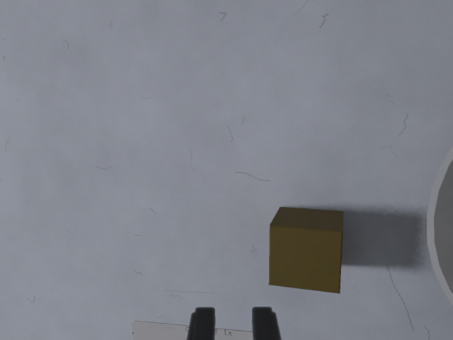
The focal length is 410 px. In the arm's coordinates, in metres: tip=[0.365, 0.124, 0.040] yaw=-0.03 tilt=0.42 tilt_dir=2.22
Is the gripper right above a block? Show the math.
Block: pixel (306, 249)
Where the gripper would land: (273, 234)
Gap right in the image ≈ 0.017 m
Gap up in the image ≈ -0.006 m
Image right, in the arm's axes = (cos(yaw), sin(yaw)) = (cos(-0.03), sin(-0.03)) = (1.000, -0.030)
Image up, in the arm's axes = (-sin(yaw), cos(yaw)) = (0.030, 1.000)
Move = gap right × image right + gap up × image up = 0.017 × (1.000, -0.030) + (-0.006) × (0.030, 1.000) = (0.017, -0.007) m
Target = tip + move = (0.365, 0.124) + (0.017, -0.007) = (0.382, 0.117) m
Distance to move = √(0.017² + (-0.007)²) = 0.018 m
Lined up (within 0.02 m)? 0.018 < 0.02, so yes
